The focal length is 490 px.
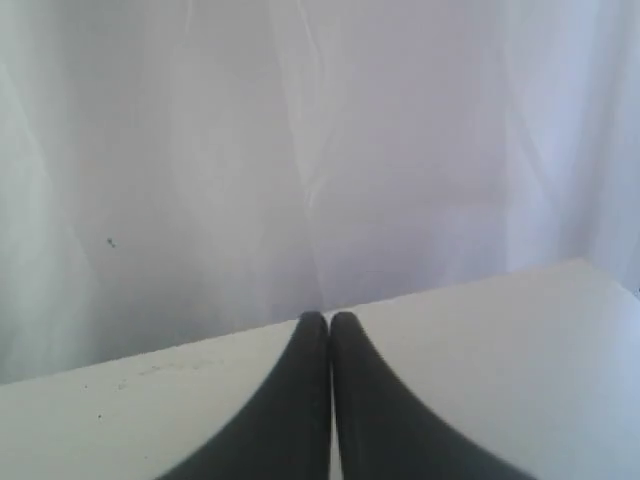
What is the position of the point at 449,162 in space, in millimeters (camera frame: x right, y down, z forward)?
(147, -63, 556)

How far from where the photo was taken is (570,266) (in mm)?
549

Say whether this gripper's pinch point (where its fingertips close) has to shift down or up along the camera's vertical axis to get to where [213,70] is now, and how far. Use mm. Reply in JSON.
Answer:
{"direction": "up", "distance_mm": 172}

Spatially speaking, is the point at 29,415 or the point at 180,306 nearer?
the point at 29,415

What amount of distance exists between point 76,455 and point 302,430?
0.417m

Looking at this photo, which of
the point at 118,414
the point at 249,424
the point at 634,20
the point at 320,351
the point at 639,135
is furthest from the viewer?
the point at 639,135

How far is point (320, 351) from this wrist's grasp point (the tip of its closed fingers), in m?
0.024

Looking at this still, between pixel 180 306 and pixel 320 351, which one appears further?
pixel 180 306

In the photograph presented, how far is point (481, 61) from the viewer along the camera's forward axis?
50.6 centimetres

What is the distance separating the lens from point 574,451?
361 millimetres

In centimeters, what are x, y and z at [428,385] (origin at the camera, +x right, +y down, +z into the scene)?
(9.4, 14.4, 42.6)

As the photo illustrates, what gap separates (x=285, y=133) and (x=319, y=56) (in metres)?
0.082

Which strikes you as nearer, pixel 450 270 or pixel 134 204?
pixel 134 204

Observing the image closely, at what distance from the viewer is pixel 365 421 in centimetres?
7.3

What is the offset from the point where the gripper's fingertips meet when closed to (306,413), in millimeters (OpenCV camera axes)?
(-4, -4, -44)

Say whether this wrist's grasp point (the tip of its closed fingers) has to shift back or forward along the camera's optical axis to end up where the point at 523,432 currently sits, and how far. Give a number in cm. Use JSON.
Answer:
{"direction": "forward", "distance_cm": 25.8}

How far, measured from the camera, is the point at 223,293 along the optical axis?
23.06 inches

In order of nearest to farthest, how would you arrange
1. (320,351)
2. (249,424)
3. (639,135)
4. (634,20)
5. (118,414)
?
(249,424), (320,351), (118,414), (634,20), (639,135)

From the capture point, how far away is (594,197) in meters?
0.608

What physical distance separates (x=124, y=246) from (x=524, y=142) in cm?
45.7

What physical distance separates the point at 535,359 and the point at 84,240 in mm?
456

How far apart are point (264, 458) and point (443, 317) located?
459 mm

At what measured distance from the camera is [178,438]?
0.407 m

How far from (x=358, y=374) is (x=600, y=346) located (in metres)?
0.442

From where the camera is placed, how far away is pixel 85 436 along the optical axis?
41.9cm

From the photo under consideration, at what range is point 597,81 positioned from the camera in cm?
53.6

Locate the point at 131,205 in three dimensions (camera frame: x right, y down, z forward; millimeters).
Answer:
(-194, -13, 510)
